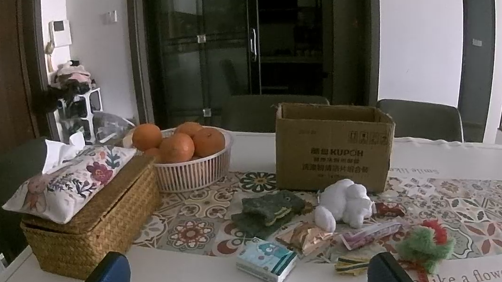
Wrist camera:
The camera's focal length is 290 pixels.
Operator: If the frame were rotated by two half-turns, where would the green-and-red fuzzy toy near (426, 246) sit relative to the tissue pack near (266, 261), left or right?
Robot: right
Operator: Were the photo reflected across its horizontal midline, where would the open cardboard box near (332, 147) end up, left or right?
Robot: right
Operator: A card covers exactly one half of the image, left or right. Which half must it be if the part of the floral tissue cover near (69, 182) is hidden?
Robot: left
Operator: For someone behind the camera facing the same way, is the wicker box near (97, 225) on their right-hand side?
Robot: no
